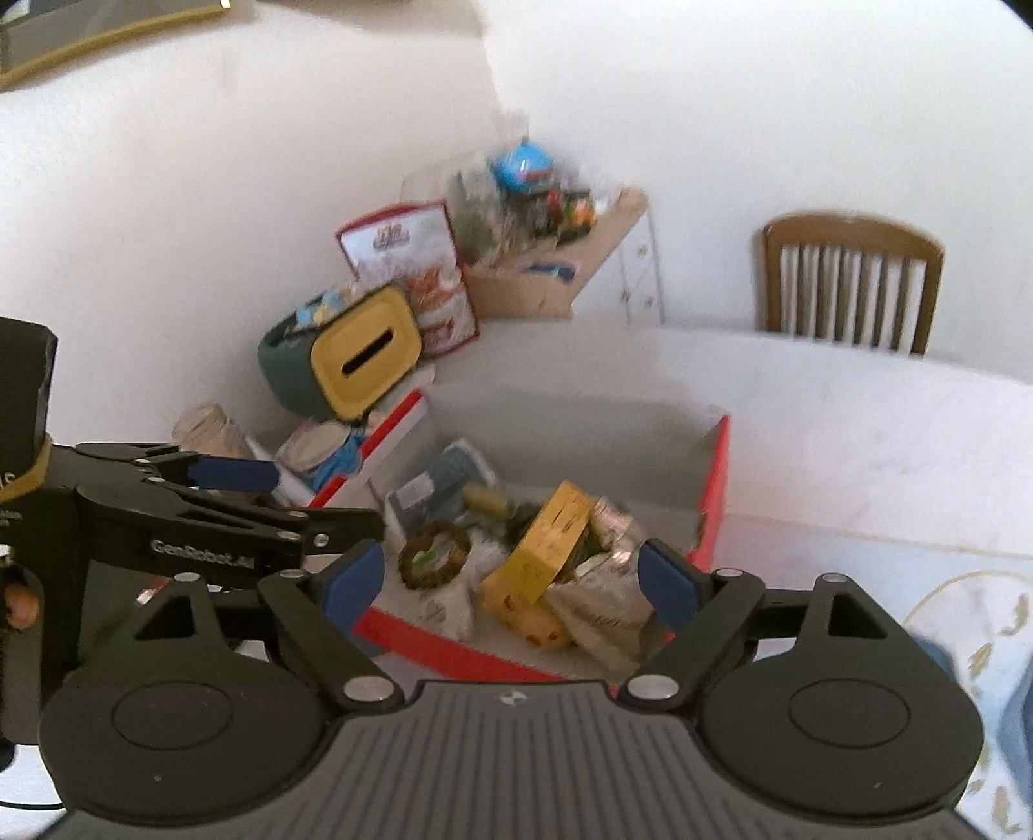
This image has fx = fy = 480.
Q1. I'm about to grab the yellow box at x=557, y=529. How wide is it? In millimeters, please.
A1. 31

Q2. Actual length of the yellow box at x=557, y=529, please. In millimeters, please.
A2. 101

